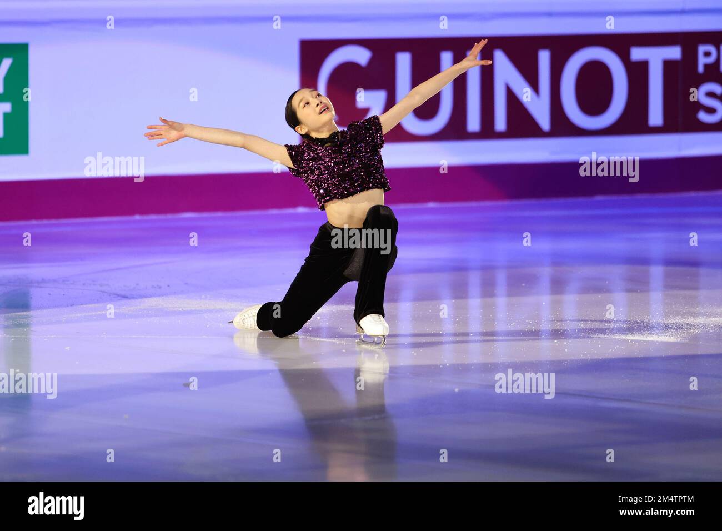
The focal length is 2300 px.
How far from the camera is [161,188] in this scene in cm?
2148

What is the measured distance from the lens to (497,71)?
23328 millimetres

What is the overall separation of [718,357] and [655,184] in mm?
15568

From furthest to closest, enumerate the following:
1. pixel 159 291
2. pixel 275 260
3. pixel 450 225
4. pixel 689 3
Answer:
pixel 689 3
pixel 450 225
pixel 275 260
pixel 159 291

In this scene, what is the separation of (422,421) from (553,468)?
110 cm

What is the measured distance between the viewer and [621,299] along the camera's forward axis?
1239 centimetres

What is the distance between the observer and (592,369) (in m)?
9.02

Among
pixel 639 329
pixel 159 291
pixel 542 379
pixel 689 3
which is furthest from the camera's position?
pixel 689 3

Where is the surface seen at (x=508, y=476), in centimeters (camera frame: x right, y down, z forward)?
(41, 58, 637)

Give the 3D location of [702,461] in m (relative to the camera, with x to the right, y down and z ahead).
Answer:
(0.98, 0.56, 6.60)

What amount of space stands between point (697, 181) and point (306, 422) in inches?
711

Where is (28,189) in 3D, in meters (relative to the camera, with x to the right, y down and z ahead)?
(-2.98, -0.68, 20.66)

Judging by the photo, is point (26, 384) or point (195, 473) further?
point (26, 384)

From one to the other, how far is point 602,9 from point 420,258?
28.2 feet

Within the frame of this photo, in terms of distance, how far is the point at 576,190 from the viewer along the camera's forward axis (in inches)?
954

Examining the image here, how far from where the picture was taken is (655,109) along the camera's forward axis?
2458cm

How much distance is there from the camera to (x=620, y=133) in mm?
24375

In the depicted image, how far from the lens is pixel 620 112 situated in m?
24.3

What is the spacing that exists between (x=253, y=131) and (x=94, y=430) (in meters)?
14.8

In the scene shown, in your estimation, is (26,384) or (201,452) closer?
(201,452)

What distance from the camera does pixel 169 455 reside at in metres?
6.84

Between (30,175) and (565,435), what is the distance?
13.9 metres

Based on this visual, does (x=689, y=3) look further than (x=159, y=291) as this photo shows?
Yes
